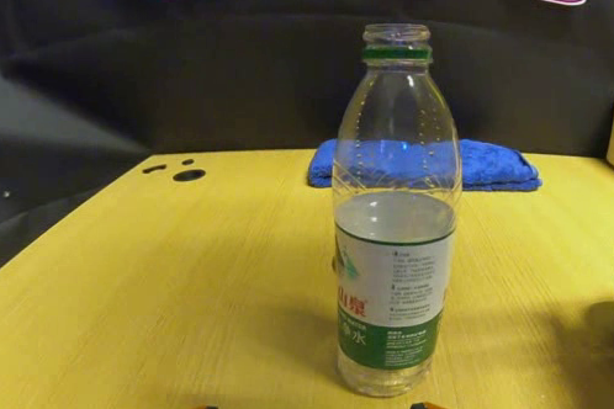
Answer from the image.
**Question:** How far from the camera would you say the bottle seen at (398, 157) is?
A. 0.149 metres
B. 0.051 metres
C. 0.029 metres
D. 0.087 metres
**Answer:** A.

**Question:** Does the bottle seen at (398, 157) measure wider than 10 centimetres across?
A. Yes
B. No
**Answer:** B.

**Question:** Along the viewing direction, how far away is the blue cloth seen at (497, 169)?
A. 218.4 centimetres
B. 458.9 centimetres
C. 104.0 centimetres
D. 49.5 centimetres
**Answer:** D.

